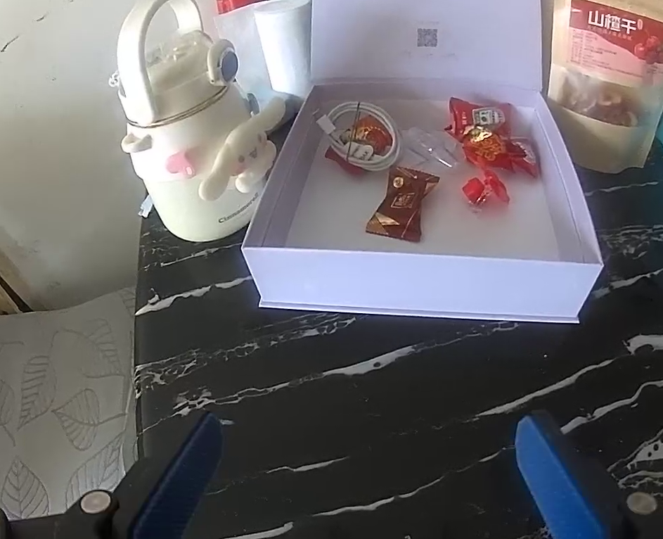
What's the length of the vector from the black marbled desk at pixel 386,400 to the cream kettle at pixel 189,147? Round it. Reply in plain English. They're about 20cm apart.
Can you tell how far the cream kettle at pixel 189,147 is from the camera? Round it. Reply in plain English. Looks like 27cm.
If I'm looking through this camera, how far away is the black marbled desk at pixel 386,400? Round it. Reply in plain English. 24cm from the camera.
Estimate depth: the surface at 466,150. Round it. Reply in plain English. It's about 35cm away.
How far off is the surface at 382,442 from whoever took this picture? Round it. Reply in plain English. I'd estimate 23cm.
